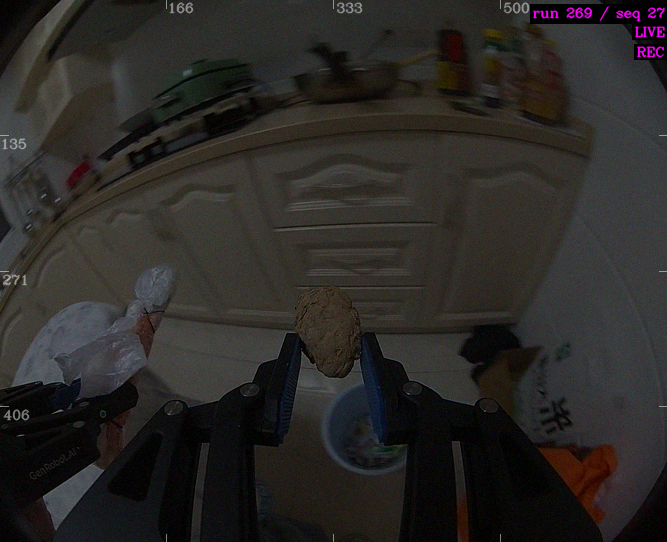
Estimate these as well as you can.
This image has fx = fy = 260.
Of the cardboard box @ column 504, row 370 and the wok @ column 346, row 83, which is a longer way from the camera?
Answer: the cardboard box
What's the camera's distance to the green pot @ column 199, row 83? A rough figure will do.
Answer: roughly 45 cm
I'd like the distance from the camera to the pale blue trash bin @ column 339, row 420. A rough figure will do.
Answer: roughly 60 cm
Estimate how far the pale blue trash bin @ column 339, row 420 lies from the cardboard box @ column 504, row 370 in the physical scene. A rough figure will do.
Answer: roughly 48 cm
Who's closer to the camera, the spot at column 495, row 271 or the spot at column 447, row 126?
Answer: the spot at column 447, row 126
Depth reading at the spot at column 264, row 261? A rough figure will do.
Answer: roughly 72 cm
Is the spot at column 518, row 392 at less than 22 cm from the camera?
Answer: no
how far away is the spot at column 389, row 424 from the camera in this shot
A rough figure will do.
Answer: roughly 7 cm
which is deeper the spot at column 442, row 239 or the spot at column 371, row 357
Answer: the spot at column 442, row 239
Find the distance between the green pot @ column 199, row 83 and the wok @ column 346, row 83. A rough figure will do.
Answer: roughly 36 cm
